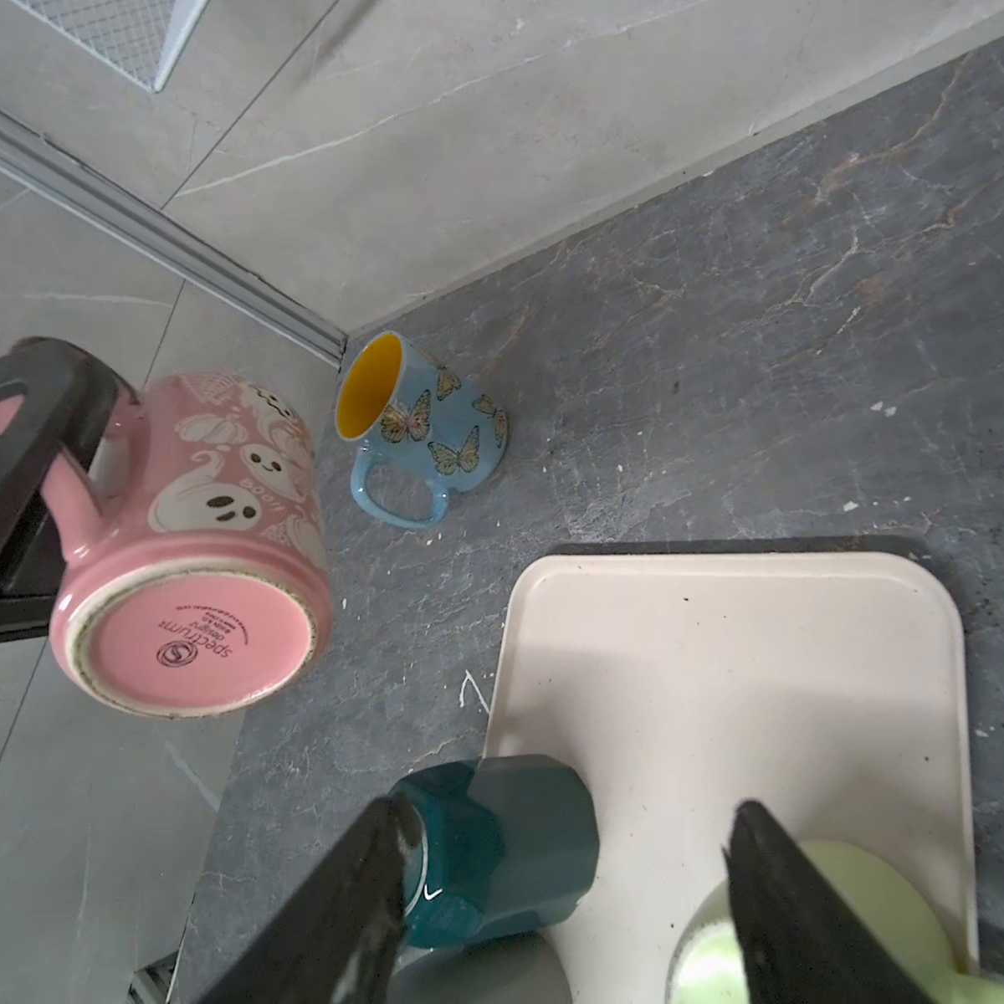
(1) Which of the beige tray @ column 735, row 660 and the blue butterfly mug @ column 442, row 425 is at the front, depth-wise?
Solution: beige tray
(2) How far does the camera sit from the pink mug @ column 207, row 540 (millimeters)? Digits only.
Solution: 188
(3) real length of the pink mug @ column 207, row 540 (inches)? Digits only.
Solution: 5.1
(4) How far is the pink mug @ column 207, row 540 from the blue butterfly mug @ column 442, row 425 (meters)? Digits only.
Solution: 0.253
